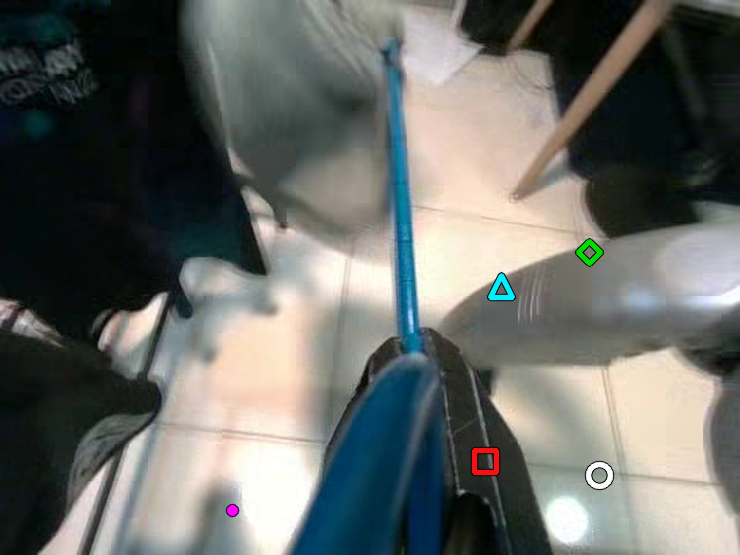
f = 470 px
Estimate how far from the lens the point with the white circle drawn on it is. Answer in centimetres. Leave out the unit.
80.4
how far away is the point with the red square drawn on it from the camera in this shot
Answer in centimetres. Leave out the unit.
6.8
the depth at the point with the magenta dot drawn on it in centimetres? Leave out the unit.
69.3
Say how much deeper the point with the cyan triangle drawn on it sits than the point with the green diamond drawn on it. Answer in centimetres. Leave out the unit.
7.4
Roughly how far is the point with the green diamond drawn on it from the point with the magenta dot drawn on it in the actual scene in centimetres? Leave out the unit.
62.2
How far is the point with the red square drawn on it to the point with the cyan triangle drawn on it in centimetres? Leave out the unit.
38.2
